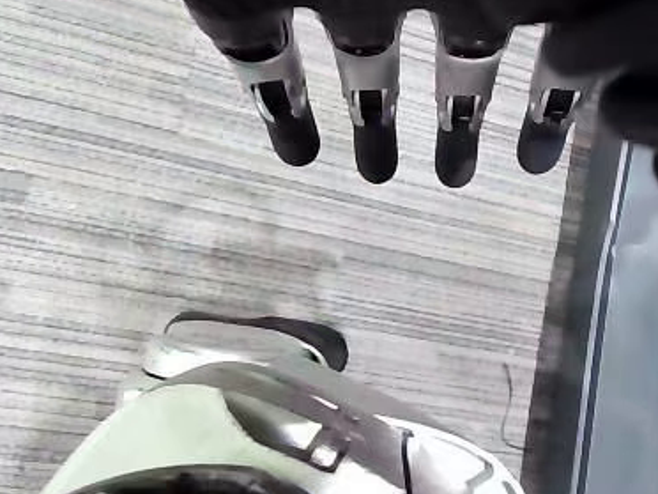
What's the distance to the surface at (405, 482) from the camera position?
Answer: 14.7 centimetres.
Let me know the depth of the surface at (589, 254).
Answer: 53.9 centimetres.
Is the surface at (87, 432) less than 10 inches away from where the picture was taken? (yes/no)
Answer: No.
